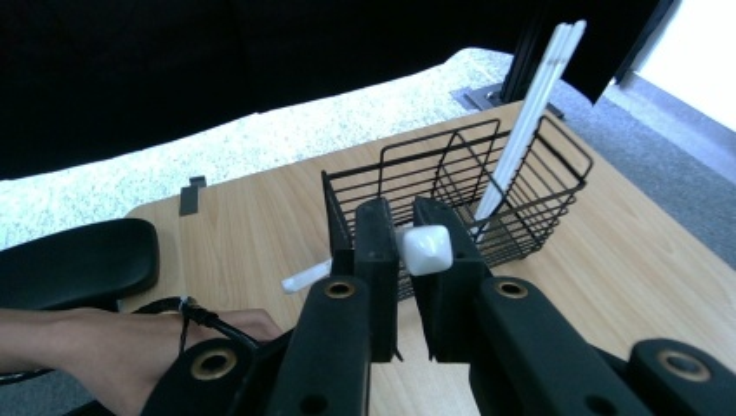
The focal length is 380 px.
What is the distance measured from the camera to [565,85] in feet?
5.64

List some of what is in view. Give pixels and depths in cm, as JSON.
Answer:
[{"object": "basket", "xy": [452, 186], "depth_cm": 46.3}, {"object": "leaning sticks", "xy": [532, 118], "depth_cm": 32.8}]

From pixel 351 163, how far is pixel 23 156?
1086mm

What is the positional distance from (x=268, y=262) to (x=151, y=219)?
158 millimetres

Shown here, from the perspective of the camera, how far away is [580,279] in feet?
1.28

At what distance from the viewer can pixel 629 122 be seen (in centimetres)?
156.1

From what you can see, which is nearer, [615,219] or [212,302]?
[212,302]

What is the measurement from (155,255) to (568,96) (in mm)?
1789

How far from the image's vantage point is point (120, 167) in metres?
1.40

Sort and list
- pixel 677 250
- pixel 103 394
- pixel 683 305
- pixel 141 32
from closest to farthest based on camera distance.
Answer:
pixel 103 394 → pixel 683 305 → pixel 677 250 → pixel 141 32

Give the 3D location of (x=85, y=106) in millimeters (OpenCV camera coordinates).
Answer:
(-758, -272, 1009)

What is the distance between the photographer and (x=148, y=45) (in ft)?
3.17

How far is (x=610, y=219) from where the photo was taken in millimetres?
439

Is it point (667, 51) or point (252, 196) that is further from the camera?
point (667, 51)

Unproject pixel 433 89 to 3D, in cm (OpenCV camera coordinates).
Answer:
(29.4, -52.8, 168.3)

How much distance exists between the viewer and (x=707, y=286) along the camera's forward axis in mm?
384

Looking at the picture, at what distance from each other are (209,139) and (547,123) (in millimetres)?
1305

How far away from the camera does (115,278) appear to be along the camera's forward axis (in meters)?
0.36
